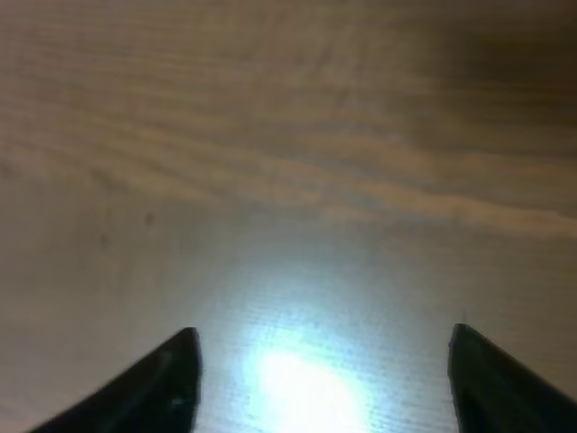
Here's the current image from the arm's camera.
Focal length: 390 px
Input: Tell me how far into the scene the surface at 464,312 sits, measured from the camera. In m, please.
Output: 0.220
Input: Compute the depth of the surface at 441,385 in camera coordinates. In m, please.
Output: 0.226
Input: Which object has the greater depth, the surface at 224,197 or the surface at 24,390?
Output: surface at 24,390
